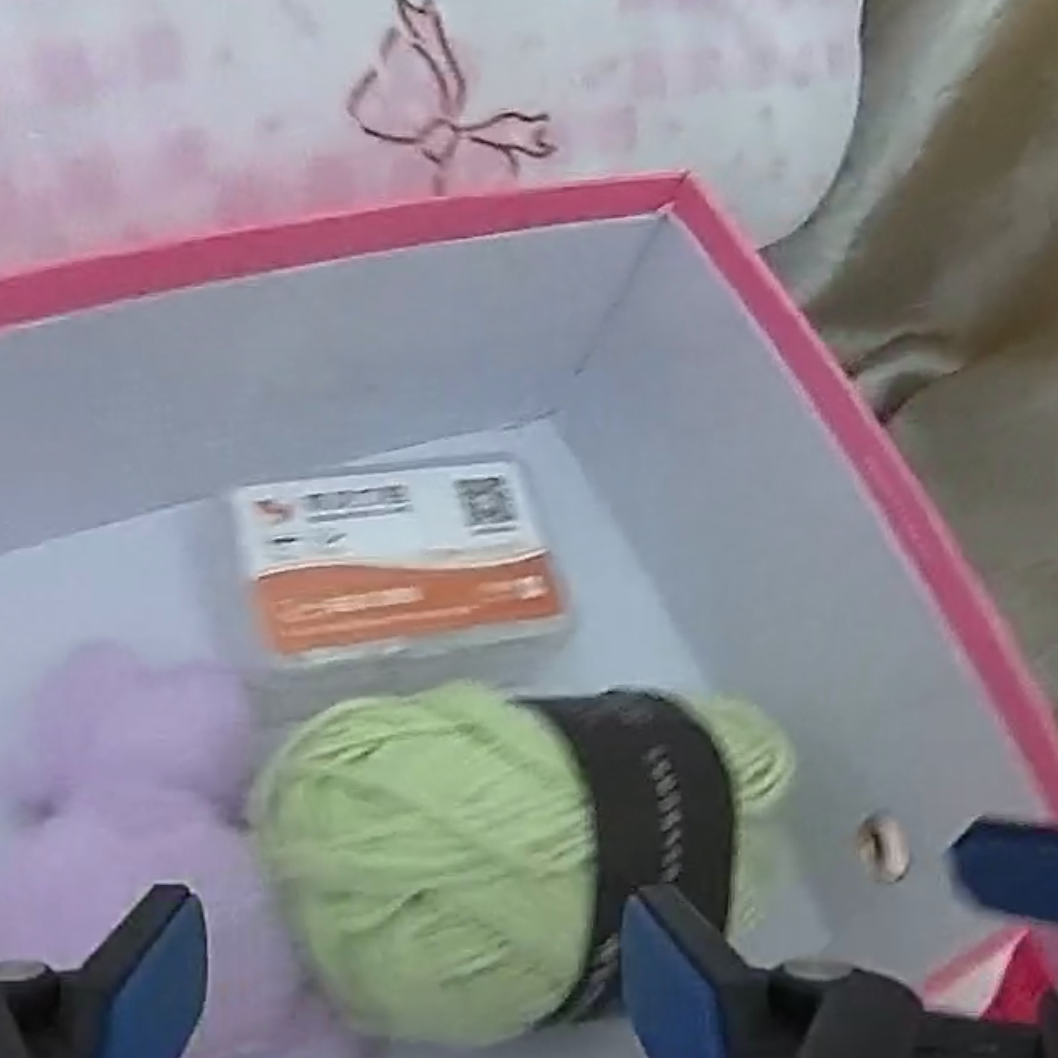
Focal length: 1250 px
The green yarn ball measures 0.065 m across.
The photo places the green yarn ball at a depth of 0.240 m.
